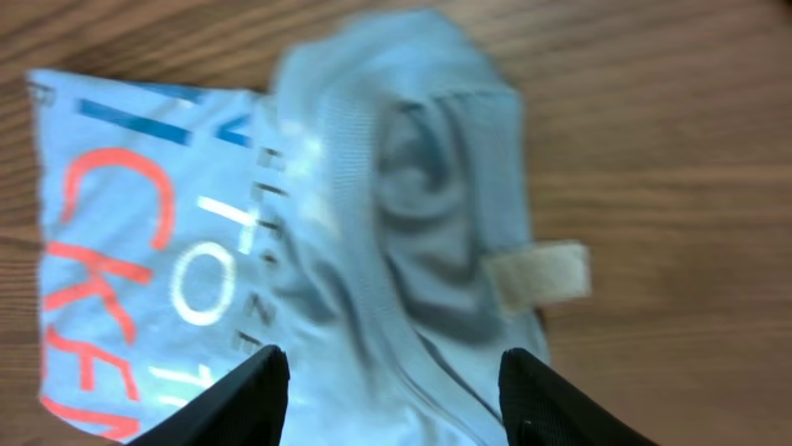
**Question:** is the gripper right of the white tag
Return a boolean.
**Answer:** false

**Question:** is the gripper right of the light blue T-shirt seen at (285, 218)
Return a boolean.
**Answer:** true

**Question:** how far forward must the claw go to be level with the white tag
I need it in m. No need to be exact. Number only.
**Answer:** 0.10

